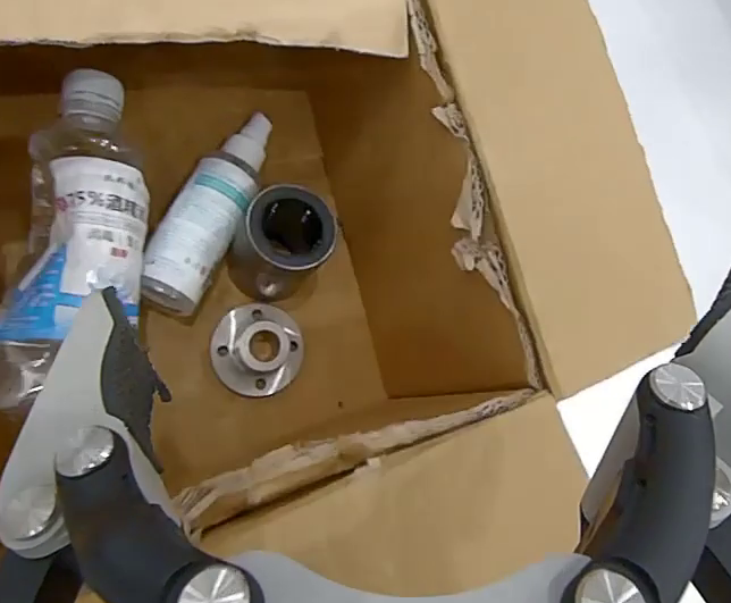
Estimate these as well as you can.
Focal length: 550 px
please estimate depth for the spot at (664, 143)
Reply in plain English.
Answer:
Estimated at 1600 mm.
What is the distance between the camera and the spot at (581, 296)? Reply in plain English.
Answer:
Its depth is about 254 mm.
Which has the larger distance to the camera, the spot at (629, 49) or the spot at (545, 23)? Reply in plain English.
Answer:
The spot at (629, 49) is the more distant one.
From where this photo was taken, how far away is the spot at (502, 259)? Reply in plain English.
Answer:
It's 250 mm away.
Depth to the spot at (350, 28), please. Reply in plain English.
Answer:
Around 243 mm.
